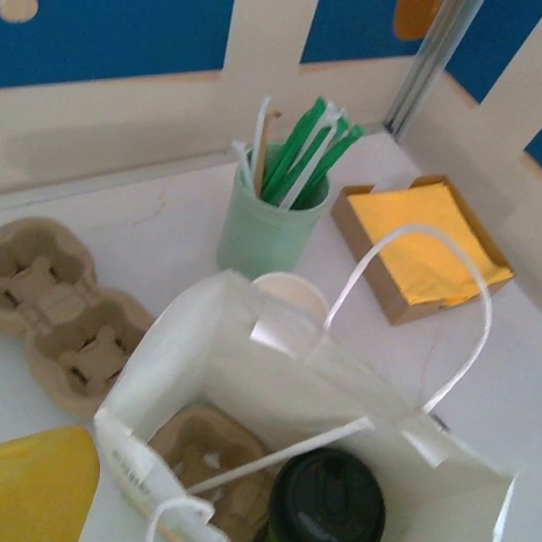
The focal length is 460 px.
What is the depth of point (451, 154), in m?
0.85
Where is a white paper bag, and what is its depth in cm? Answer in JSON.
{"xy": [229, 348], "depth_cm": 35.2}
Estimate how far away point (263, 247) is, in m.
0.51
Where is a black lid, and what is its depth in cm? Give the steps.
Location: (328, 512)
Edges: (270, 503), (383, 503)
Apparent size = 383 − 270 = 113 px
Actual size ≈ 8.6 cm
Distance from the camera = focal length × actual size ÷ apparent size = 460 × 8.6 ÷ 113 = 35.0 cm
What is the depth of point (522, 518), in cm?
53.0
